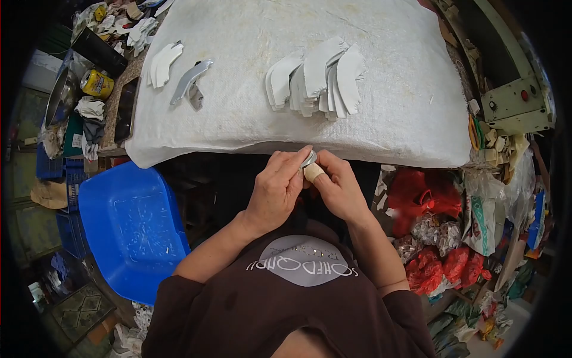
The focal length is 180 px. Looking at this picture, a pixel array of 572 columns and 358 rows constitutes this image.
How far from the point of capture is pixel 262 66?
305mm

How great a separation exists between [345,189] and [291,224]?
0.188 metres

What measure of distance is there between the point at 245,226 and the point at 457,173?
3.517ft

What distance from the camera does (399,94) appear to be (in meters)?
0.308

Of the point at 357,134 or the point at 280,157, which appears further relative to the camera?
the point at 357,134

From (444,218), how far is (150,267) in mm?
1683

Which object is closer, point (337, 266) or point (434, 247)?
point (337, 266)

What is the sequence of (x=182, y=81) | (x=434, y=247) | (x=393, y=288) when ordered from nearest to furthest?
(x=393, y=288) → (x=182, y=81) → (x=434, y=247)

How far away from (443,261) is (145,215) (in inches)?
61.65

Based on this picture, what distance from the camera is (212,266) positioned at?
9.22 inches

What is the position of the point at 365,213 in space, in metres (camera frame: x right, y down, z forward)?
(0.106, 0.043, 0.226)

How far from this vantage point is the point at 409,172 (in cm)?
88.4

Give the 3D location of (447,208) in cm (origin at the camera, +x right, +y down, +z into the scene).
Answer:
(82.3, 14.1, 64.7)

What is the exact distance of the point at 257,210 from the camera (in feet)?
0.764

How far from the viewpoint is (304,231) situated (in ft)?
1.213

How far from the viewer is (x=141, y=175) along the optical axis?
0.535m

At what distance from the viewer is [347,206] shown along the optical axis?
0.217 meters

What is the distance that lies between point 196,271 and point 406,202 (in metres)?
0.910

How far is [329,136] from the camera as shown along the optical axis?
30.7 centimetres

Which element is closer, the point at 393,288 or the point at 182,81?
the point at 393,288

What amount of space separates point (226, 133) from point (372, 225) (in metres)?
0.280

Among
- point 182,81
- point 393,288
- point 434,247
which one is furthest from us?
point 434,247

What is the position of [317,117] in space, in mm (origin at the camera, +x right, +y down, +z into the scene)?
(55, -112, 308)
